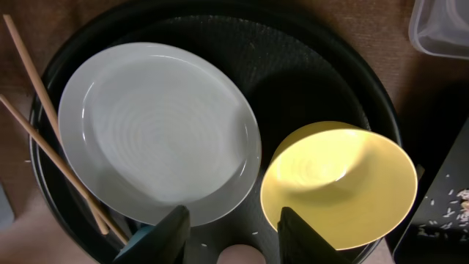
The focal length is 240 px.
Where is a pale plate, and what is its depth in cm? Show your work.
Pixel: (158, 124)
Edges: (60, 130), (259, 137)
Size in the image = √((259 − 60)² + (137 − 130)²) = 199 px
Physical size ≈ 18.8 cm
Distance from the camera = focal length × physical size ÷ size in the image = 240 × 18.8 ÷ 199 = 22.7 cm
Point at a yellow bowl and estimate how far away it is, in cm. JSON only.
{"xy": [341, 176], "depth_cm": 23.2}
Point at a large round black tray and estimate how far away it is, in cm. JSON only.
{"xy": [305, 80], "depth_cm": 20.2}
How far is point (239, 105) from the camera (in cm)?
21.2
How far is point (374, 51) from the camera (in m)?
0.192
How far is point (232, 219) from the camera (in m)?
0.272
